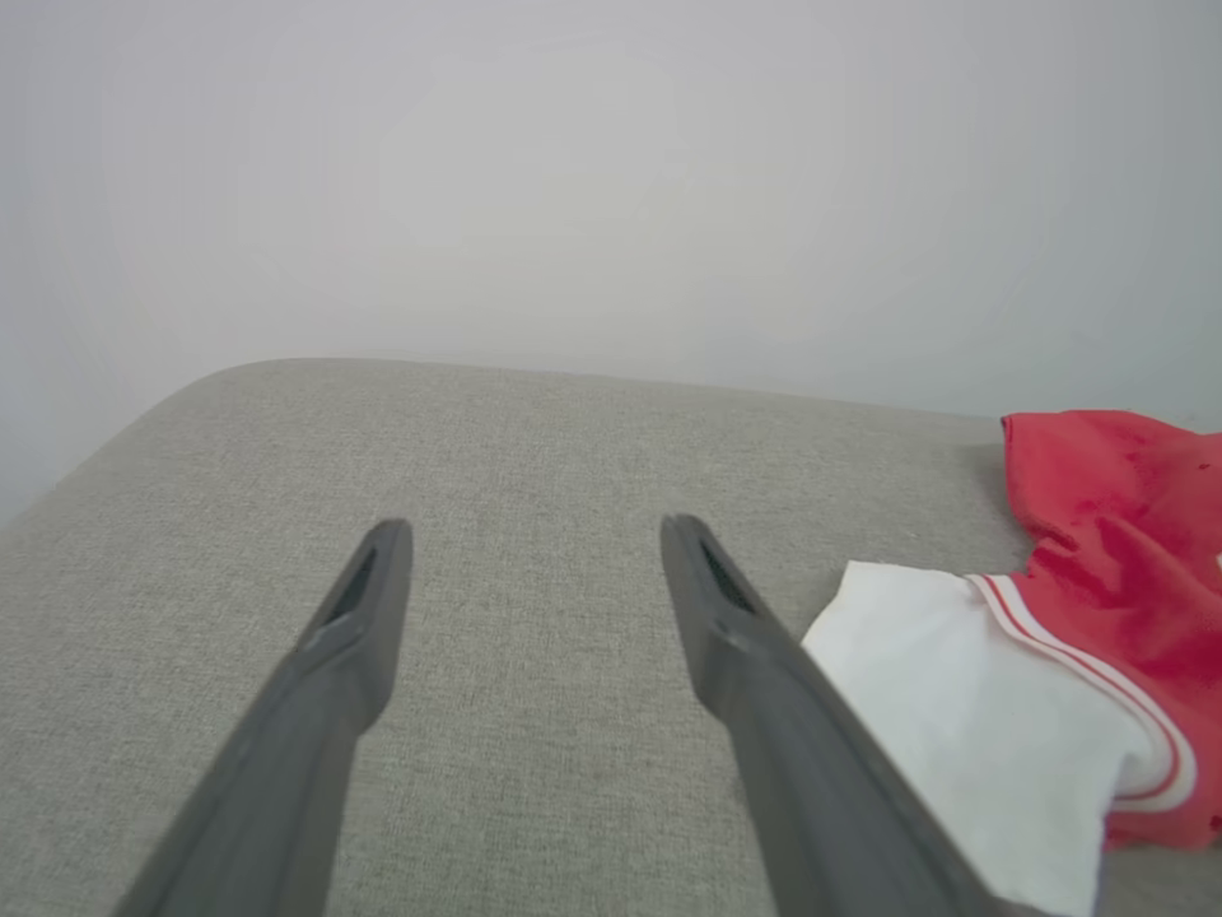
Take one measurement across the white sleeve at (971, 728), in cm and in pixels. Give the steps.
Actual size ≈ 10.4 cm
Opposite edges: (826, 609), (1102, 836)
Size in the image = √((1102 − 826)² + (836 − 609)²) = 357 px
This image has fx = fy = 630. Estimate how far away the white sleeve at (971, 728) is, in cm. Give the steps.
Depth = focal length × actual size / size in the image = 630 × 10.4 / 357 = 18.4 cm
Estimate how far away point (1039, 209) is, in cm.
51.6
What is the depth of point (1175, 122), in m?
0.471
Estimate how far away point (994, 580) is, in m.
0.247
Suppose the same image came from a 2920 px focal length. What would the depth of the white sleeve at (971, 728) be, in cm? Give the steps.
Depth = focal length × actual size / size in the image = 2920 × 10.4 / 357 = 85.1 cm
